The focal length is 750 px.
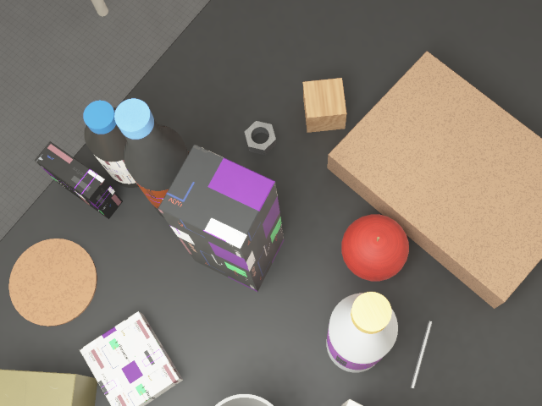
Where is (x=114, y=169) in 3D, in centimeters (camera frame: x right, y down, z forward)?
(-16.5, -3.5, 79.1)

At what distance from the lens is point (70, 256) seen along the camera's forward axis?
0.827 metres

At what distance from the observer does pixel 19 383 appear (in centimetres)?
71.7

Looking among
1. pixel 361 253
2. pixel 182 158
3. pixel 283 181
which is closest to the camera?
pixel 182 158

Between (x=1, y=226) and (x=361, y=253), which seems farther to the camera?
(x=1, y=226)

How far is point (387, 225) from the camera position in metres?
0.762

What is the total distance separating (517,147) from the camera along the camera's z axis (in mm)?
792

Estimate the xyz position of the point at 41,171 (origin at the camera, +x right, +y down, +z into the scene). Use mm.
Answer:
(-557, -77, 1820)

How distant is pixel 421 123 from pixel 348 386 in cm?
28.9

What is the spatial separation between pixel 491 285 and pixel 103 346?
0.401 meters

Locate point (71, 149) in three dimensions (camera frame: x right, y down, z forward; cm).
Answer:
(-48.8, -13.2, 183.2)

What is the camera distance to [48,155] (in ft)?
2.561

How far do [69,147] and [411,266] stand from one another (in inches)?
48.34

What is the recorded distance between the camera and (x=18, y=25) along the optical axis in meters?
1.939

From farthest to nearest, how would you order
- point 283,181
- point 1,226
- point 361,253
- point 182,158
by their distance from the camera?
1. point 1,226
2. point 283,181
3. point 361,253
4. point 182,158

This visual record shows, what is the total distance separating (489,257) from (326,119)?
22.8 centimetres

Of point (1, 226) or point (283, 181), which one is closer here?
point (283, 181)

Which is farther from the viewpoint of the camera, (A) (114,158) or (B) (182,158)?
(A) (114,158)

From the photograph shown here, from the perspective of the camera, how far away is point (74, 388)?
0.713 meters

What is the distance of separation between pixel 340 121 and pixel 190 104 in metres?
0.179

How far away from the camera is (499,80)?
2.839 feet

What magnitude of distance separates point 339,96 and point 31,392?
0.439 meters

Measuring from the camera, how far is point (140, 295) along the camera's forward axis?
32.09 inches
